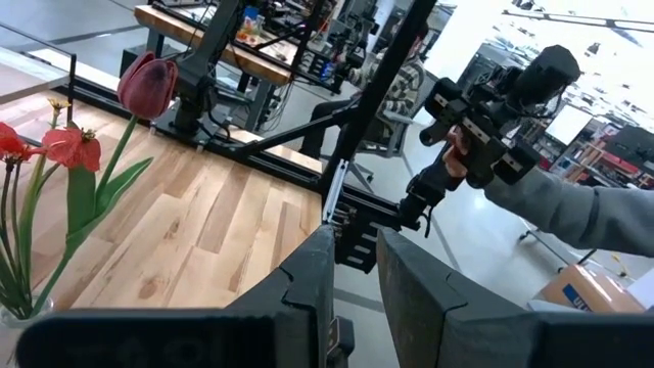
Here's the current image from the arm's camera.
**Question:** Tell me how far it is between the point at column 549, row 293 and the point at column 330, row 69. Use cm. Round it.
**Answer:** 249 cm

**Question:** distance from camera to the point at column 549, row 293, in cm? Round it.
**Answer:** 262 cm

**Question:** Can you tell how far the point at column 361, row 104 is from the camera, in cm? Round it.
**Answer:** 71 cm

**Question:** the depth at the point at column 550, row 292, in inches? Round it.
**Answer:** 103 in

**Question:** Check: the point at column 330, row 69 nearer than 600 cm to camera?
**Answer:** yes

